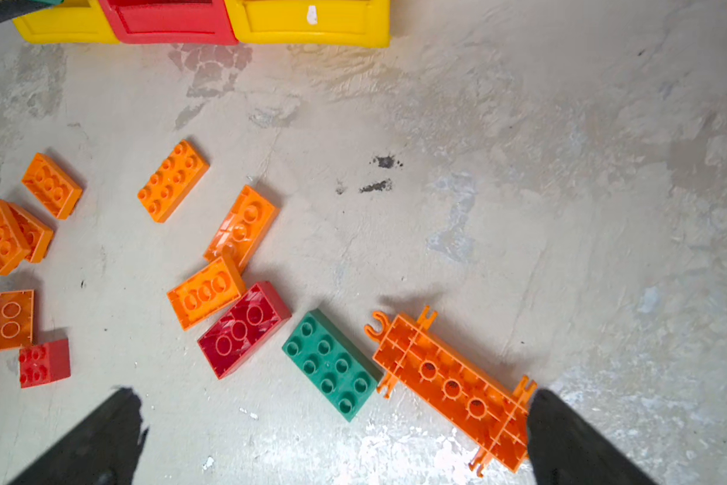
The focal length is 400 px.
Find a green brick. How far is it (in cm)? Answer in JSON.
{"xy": [338, 368], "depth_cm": 25.8}
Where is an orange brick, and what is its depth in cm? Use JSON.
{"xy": [182, 170], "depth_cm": 33.1}
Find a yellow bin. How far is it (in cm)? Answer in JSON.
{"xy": [287, 4], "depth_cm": 27.7}
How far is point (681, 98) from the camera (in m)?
0.237
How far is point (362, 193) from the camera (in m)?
0.290
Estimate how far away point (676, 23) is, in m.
0.243
